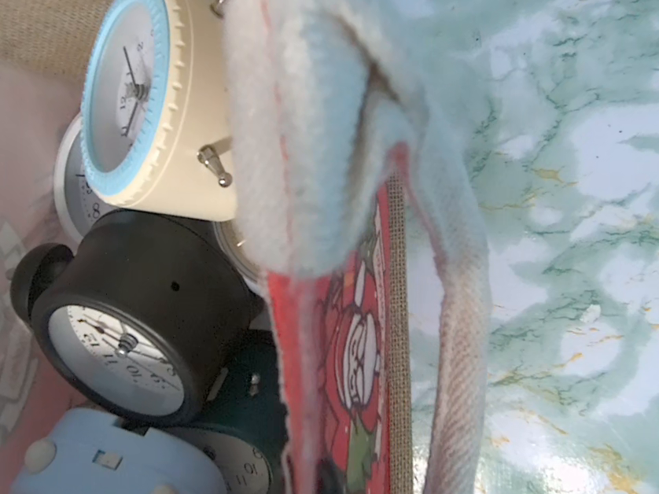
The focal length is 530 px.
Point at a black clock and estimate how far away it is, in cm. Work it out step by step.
Pixel: (141, 309)
Endpoints: (88, 231), (204, 404)
Span in pixels = √((204 - 88)² + (404 - 231)²) = 208 px
True span ≈ 8.4 cm
Distance from the camera = focal length × true span / span in pixels = 530 × 8.4 / 208 = 21.4 cm
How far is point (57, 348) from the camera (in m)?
0.232
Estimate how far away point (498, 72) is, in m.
0.285
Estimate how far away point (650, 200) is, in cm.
26.5
